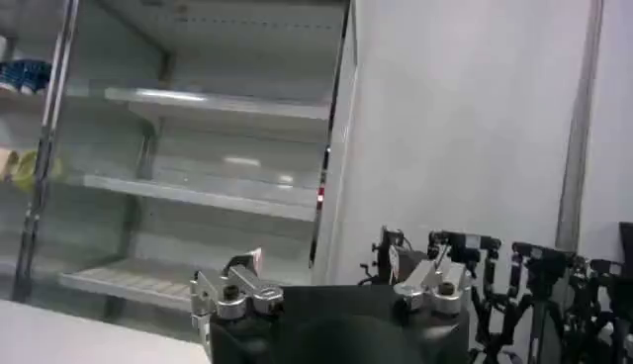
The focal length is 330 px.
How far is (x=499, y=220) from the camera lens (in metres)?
1.548

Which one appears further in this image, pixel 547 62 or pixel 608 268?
pixel 547 62

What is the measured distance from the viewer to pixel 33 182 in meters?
1.096

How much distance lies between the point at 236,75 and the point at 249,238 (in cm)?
78.4

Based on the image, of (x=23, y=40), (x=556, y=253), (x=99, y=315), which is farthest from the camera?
(x=23, y=40)

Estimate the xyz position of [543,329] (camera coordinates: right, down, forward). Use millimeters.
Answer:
(731, 463, 1062)

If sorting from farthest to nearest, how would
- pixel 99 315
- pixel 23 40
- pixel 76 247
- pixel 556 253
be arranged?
pixel 23 40, pixel 99 315, pixel 76 247, pixel 556 253

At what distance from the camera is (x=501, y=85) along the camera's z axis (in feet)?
5.152

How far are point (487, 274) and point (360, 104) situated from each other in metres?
0.943

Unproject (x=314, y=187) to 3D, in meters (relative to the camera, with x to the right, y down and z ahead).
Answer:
(-0.029, -0.004, 1.480)

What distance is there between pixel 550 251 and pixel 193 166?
4.861 ft

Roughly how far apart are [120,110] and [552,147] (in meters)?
1.948

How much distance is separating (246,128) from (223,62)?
1.247 feet

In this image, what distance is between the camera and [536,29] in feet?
5.124

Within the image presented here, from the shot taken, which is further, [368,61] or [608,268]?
[368,61]

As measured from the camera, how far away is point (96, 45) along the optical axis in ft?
3.960

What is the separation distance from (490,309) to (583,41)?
4.374ft

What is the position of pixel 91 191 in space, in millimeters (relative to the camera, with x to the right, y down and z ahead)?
(-908, 12, 1287)

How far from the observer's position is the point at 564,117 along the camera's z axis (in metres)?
1.528

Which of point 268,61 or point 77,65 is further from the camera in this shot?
point 268,61

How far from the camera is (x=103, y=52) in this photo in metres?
1.240

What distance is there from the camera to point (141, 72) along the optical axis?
1.456 meters

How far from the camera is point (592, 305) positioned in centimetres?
100.8
